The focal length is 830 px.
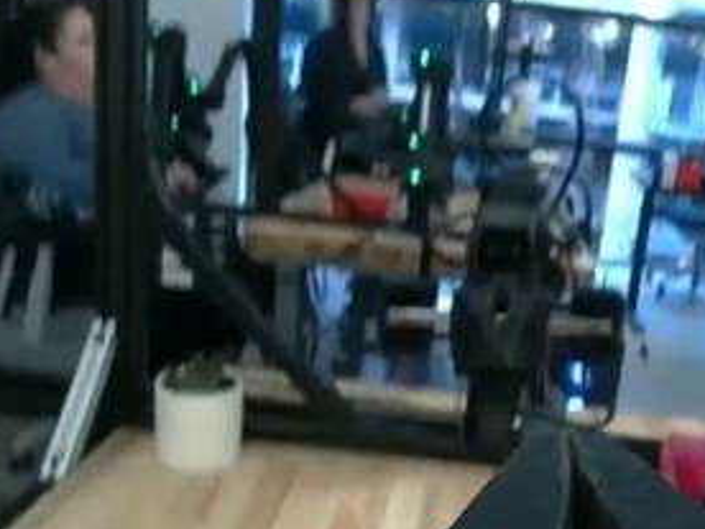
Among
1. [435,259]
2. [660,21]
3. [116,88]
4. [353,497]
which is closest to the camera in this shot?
[353,497]

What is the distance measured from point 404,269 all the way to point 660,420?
911 millimetres

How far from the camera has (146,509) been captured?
69.7 centimetres

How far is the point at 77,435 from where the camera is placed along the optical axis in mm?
774

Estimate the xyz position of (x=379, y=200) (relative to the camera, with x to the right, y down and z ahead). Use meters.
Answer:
(0.070, -0.147, 1.981)

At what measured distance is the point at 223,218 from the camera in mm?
1866

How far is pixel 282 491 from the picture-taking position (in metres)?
0.74

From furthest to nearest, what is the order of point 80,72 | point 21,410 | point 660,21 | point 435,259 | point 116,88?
point 660,21 > point 80,72 > point 435,259 > point 21,410 > point 116,88

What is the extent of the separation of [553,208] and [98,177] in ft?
1.35

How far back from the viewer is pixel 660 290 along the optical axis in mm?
4593

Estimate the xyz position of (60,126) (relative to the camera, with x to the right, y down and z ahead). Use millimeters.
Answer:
(-736, -349, 2351)

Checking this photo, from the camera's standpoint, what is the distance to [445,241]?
5.841ft

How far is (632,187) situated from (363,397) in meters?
3.85

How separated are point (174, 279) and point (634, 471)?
0.84m

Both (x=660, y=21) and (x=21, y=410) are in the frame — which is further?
(x=660, y=21)

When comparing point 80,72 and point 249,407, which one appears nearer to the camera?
point 249,407

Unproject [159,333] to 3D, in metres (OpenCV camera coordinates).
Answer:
(-0.188, 0.071, 0.880)

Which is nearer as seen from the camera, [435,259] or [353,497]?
[353,497]

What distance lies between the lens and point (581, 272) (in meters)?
0.66

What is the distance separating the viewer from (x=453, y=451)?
0.80 metres

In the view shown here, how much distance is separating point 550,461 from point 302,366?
2.393ft

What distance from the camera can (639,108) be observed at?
14.273 ft

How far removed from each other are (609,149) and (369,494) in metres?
4.00
